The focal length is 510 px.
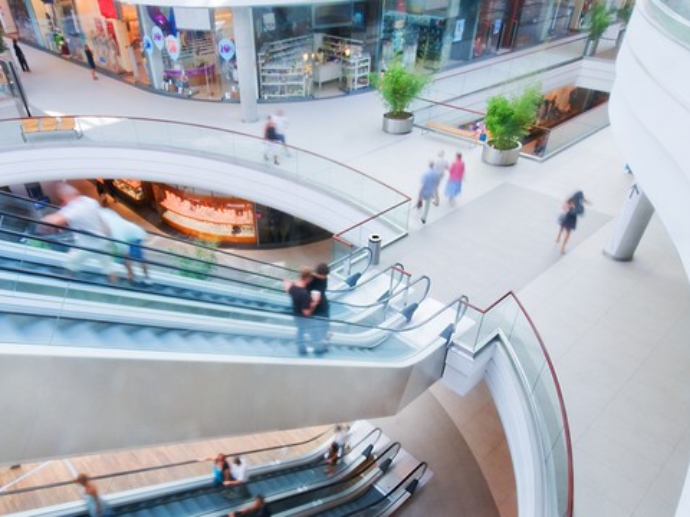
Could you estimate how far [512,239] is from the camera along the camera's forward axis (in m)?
9.61

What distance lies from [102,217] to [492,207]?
751 cm

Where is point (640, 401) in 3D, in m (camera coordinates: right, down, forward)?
(3.53, 1.73, 6.58)

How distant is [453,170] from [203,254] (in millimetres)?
5193

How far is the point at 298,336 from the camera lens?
5.73 m

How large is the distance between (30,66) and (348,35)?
41.5 ft

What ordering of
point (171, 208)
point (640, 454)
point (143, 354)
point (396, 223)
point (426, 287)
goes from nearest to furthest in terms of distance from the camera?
point (143, 354)
point (640, 454)
point (426, 287)
point (396, 223)
point (171, 208)

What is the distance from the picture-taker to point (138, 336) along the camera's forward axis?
4.36m

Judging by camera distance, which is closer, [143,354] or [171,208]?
[143,354]

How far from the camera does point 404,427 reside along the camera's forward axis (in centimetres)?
1041

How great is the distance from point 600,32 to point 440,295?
16.2 m

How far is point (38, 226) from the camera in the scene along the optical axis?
437 cm

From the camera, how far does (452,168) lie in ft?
32.9

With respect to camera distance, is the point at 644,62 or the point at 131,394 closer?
the point at 131,394

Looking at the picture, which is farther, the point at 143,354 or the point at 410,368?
the point at 410,368

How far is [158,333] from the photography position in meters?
4.61

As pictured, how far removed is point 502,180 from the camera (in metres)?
11.6

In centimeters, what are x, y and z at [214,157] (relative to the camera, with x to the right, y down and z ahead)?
(-308, -238, 1183)

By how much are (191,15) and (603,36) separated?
55.4 feet

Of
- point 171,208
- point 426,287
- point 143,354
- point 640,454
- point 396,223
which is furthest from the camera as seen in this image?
point 171,208

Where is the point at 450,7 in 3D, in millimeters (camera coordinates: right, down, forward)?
(3537, -8559, 17963)

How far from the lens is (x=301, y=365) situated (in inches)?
221

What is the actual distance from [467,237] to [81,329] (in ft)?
23.6
